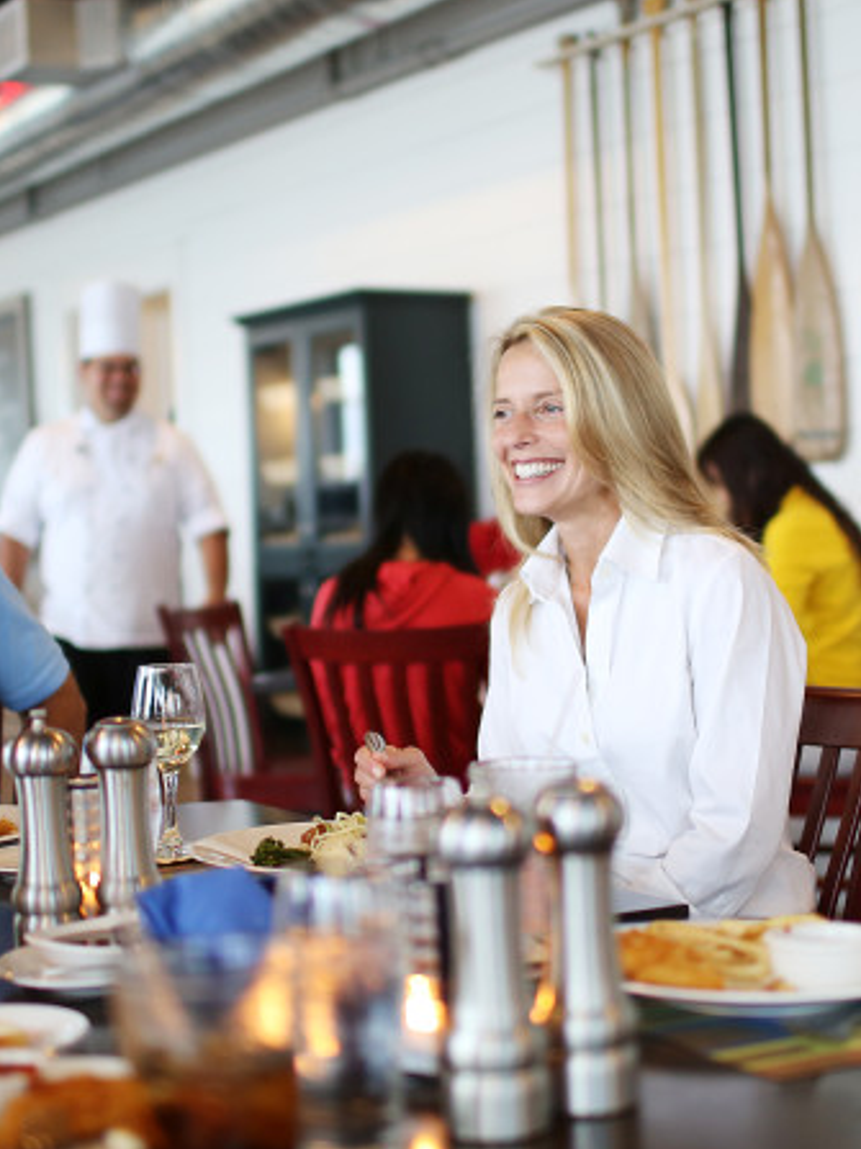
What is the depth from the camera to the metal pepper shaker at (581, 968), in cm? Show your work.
Edge pixels: (577, 780), (606, 1119)
True size parallel to the image plane: about 20.3 cm
Size in pixels = sqrt((606 - 577)^2 + (1119 - 780)^2) = 340 px
Focal length: about 1840 px
Depth = focal length * true size / size in pixels = 1840 * 20.3 / 340 = 109.9 cm
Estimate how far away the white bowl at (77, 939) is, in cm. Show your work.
Edge pixels: (28, 945), (140, 920)
True size parallel to the image plane: about 9.4 cm
Size in pixels = sqrt((140 - 28)^2 + (945 - 920)^2) = 115 px
Depth = focal length * true size / size in pixels = 1840 * 9.4 / 115 = 150.4 cm
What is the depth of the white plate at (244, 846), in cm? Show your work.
Edge pixels: (190, 842), (312, 827)
True size parallel to the image plane: about 13.5 cm
Size in pixels = sqrt((312 - 190)^2 + (842 - 827)^2) = 123 px
Depth = focal length * true size / size in pixels = 1840 * 13.5 / 123 = 202.0 cm
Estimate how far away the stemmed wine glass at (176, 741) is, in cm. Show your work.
Edge pixels: (169, 662), (169, 863)
True size parallel to the image plane: about 23.0 cm
Size in pixels = 863 - 662 = 201 px
Depth = focal length * true size / size in pixels = 1840 * 23.0 / 201 = 210.5 cm
